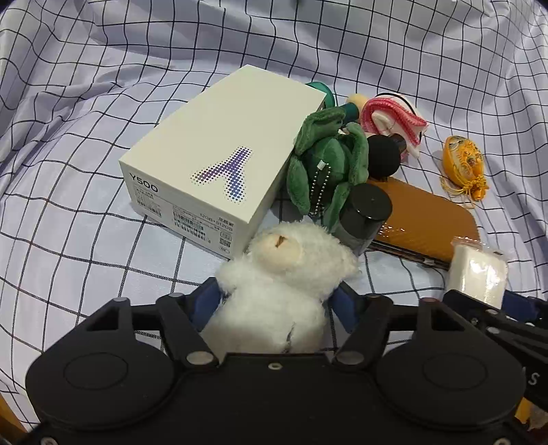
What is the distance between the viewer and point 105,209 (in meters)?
0.172

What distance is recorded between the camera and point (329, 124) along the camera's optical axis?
0.162 m

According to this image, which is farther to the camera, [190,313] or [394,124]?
[394,124]

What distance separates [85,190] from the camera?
176mm

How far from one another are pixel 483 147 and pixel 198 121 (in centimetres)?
44.4

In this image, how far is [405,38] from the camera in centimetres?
27.1

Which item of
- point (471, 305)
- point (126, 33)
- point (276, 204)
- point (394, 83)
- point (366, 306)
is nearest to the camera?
point (366, 306)

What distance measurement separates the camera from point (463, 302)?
0.417 feet

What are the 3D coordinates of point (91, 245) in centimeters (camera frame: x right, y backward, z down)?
(-13.9, -15.5, 1.7)

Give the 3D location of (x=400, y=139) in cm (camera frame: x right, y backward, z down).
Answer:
(12.0, -21.6, -8.0)

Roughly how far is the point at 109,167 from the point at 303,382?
0.762 feet

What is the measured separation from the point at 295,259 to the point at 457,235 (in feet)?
0.583

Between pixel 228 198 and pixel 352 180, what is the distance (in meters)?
0.084

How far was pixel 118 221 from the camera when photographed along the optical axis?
0.556 ft

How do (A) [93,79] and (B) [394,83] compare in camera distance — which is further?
(B) [394,83]

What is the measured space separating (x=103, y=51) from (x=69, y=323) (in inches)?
13.65

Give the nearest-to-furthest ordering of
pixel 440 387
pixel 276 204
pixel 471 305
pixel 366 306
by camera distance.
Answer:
pixel 440 387 → pixel 366 306 → pixel 471 305 → pixel 276 204

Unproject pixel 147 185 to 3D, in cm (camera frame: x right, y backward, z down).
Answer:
(-7.8, -14.0, -2.3)

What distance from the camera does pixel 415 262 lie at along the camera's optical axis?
190mm

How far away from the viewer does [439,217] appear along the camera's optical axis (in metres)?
0.206

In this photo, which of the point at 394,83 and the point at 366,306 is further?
the point at 394,83

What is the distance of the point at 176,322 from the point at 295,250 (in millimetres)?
71

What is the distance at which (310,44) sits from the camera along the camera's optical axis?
295 millimetres
